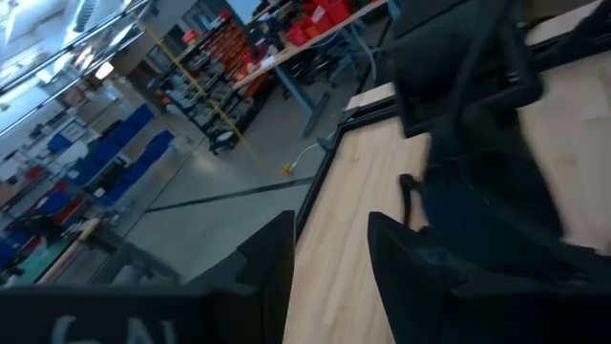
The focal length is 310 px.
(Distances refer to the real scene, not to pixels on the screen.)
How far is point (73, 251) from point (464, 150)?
105.32 inches

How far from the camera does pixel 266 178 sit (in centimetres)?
309.0

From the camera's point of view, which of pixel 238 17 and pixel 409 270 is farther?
pixel 238 17

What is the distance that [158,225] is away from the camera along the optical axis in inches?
153.34

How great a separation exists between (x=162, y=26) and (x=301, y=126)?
3214 mm

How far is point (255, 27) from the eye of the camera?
9.941 feet

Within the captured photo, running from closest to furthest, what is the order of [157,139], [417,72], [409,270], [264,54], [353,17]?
[409,270], [417,72], [353,17], [264,54], [157,139]

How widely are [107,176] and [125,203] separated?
0.520 metres

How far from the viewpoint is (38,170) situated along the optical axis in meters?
4.332

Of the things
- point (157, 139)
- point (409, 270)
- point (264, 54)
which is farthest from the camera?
point (157, 139)

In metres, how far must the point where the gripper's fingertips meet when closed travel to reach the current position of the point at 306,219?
0.607

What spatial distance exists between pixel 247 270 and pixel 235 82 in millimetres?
3287

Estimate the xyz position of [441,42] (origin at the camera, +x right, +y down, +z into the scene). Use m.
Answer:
(0.087, -0.086, 0.200)

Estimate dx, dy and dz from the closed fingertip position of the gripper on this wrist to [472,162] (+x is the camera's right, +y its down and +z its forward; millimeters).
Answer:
(69, -25, 38)

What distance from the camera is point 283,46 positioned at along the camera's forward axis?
2852 millimetres

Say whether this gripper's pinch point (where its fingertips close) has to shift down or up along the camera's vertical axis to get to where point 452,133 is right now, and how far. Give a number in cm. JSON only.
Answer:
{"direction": "up", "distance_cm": 4.0}

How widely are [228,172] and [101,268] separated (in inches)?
72.13

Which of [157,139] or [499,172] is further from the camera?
[157,139]

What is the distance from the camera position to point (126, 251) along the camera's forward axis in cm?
237.8

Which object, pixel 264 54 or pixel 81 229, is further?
pixel 264 54

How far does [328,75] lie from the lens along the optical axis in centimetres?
394.8

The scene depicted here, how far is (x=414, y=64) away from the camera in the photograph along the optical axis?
210 millimetres

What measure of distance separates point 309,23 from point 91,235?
227.5 centimetres

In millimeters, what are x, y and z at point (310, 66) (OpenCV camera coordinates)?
(42, -1529, 4345)

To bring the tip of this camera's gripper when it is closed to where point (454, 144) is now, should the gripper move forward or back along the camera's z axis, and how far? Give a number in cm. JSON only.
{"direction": "forward", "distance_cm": 4.0}

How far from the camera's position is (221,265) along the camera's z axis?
6.7 cm

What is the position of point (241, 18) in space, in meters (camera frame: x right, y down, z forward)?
(-1.068, -2.503, 4.919)
